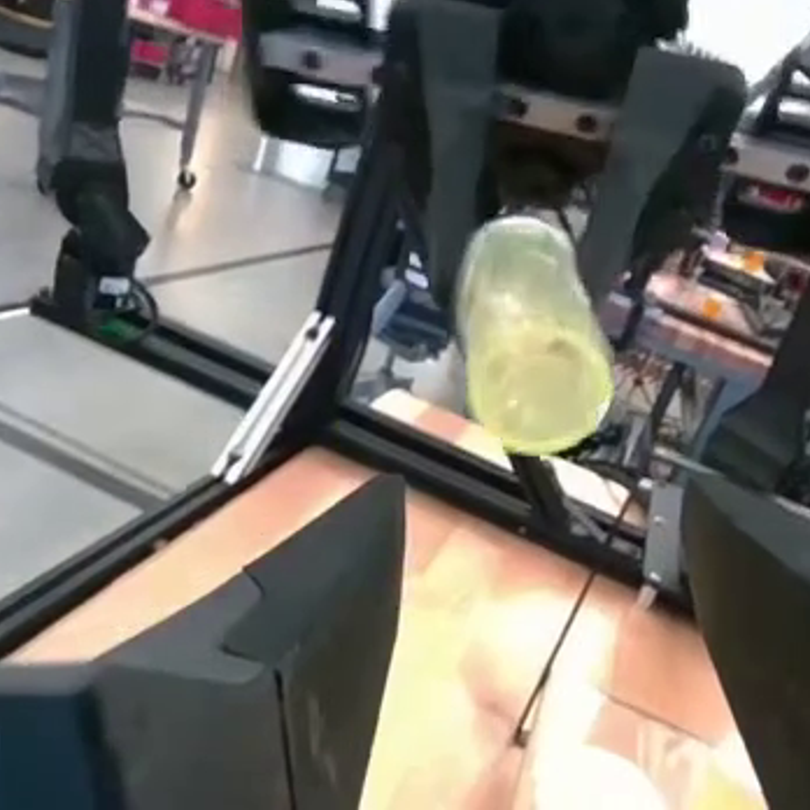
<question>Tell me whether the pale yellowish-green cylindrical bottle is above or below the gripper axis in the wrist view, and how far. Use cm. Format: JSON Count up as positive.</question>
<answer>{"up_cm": 1.7}</answer>
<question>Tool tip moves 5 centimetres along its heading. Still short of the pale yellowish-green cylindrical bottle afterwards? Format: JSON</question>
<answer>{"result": false}</answer>
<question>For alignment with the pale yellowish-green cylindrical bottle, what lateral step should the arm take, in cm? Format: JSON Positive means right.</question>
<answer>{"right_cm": -0.1}</answer>
